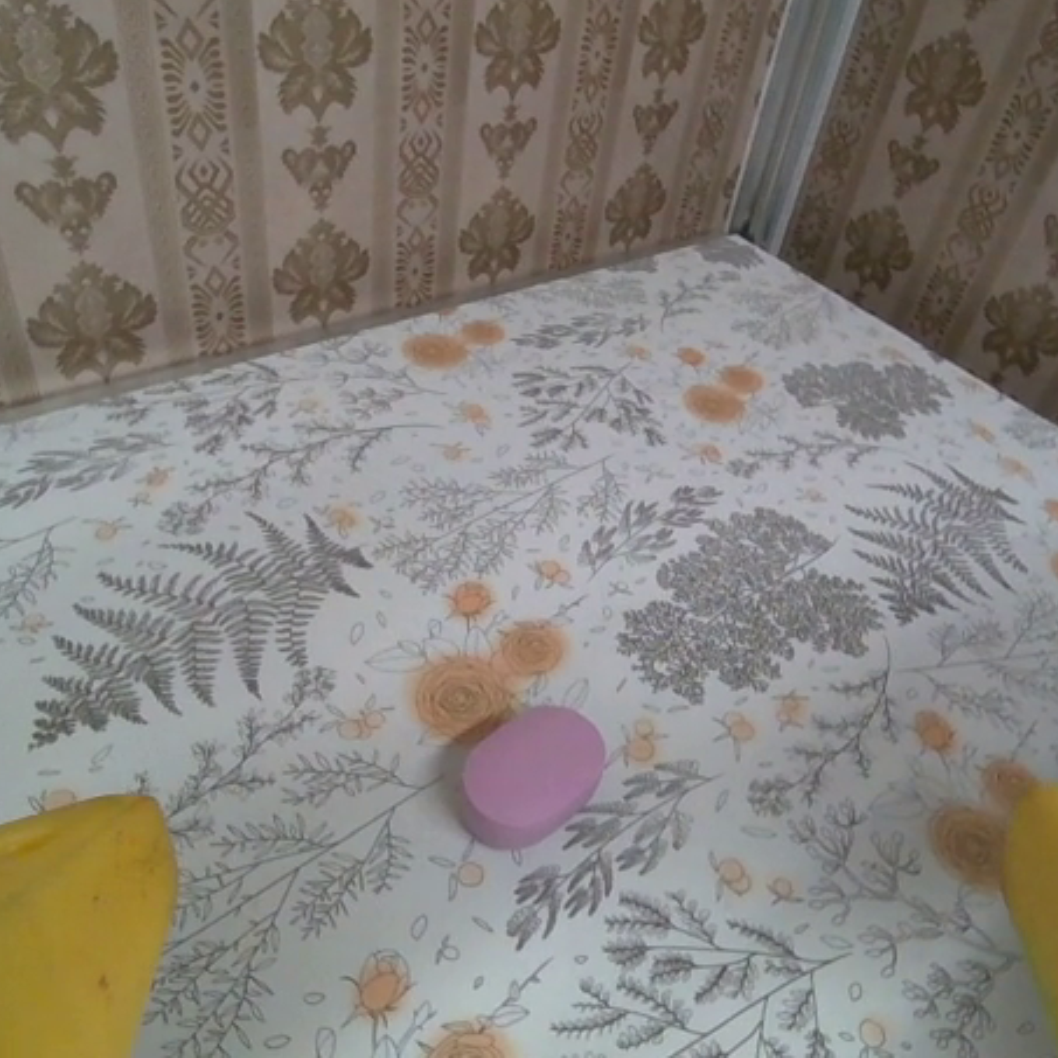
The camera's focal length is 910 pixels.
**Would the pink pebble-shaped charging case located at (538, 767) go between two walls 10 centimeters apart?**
yes

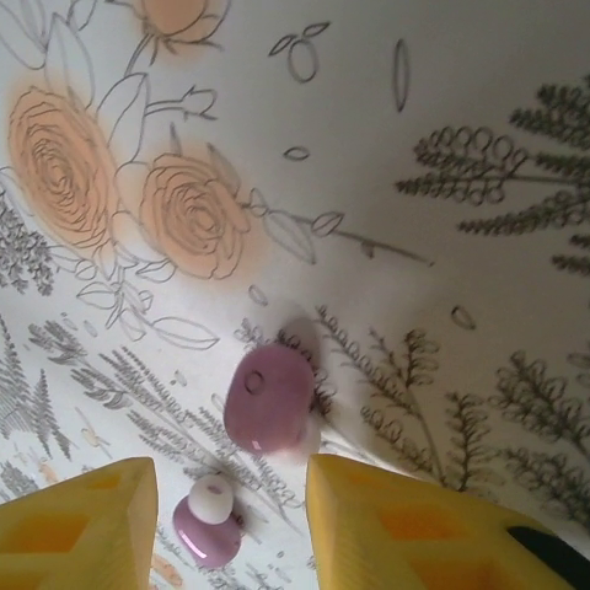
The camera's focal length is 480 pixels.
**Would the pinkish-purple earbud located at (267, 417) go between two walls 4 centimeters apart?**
yes

